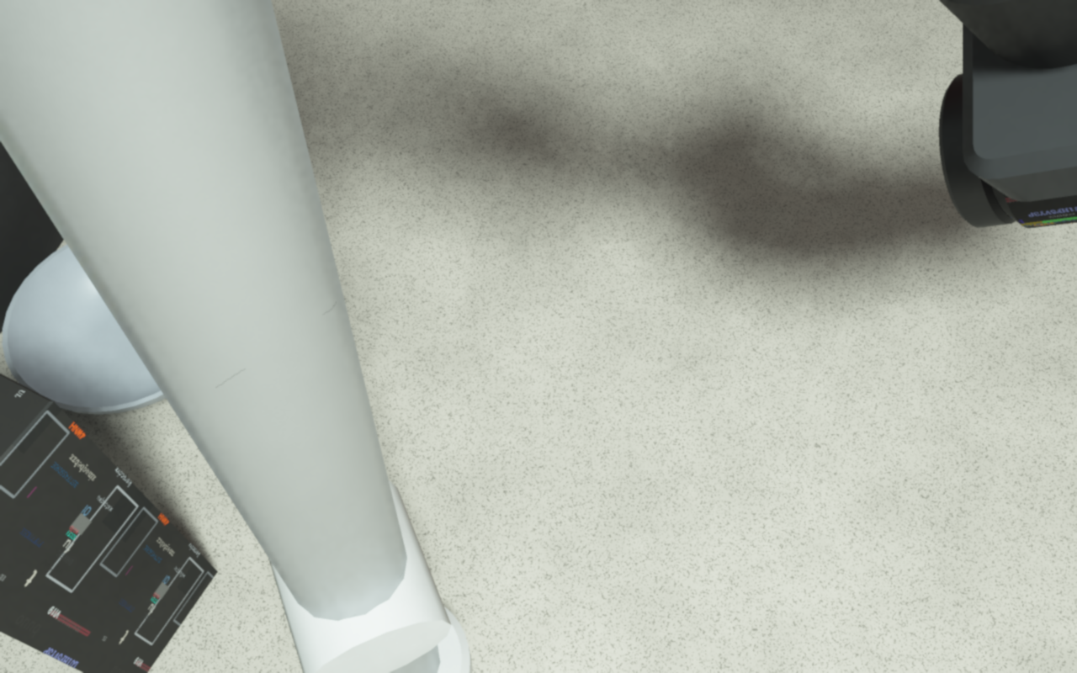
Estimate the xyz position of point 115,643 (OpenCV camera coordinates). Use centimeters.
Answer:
(-20.7, 15.0, 44.6)

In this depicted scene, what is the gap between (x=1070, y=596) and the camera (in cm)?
51.6

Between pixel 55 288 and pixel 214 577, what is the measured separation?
224mm

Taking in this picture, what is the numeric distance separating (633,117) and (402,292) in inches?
9.19

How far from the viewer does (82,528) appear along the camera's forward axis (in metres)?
0.384

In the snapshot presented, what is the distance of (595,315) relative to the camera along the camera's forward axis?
0.610 metres

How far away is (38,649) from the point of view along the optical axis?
1.277 ft

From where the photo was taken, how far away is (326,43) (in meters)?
0.744

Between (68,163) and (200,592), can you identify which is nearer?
(68,163)

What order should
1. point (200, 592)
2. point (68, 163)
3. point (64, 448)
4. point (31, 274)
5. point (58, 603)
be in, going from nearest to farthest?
point (68, 163) < point (64, 448) < point (58, 603) < point (200, 592) < point (31, 274)

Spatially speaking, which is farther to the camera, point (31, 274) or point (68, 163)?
point (31, 274)

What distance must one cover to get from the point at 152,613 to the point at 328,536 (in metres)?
0.279

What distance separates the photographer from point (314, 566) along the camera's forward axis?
0.261 metres

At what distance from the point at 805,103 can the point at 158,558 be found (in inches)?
22.04

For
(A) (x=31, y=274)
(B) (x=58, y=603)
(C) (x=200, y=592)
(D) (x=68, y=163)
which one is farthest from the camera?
(A) (x=31, y=274)

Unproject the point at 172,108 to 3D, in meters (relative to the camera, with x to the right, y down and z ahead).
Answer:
(-0.047, -0.029, 0.116)

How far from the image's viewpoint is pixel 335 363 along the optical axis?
0.621 feet

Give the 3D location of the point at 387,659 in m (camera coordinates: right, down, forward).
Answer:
(-0.055, 0.118, 0.334)

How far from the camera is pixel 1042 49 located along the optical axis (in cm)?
21.8

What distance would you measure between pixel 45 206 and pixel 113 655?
1.252ft

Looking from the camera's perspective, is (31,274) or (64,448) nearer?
(64,448)

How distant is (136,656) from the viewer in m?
0.470

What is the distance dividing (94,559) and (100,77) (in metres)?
0.351
